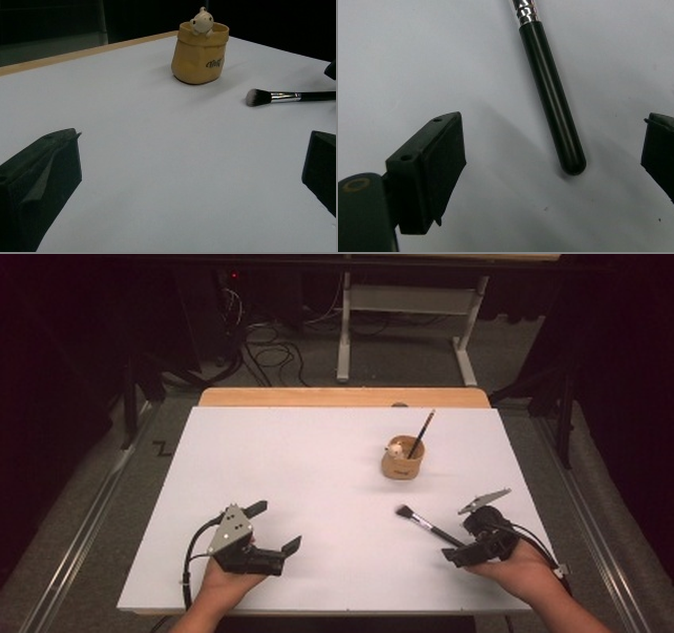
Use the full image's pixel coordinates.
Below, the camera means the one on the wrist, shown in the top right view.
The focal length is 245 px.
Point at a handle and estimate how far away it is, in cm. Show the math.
Pixel: (549, 88)
Opposite edges: (528, 22), (577, 173)
Apparent size = √((577 − 528)² + (173 − 22)²) = 159 px
Actual size ≈ 7.3 cm
Distance = focal length × actual size ÷ apparent size = 245 × 7.3 ÷ 159 = 11.2 cm
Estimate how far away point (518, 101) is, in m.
0.12
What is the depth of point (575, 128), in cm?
11.3
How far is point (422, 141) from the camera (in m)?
0.07
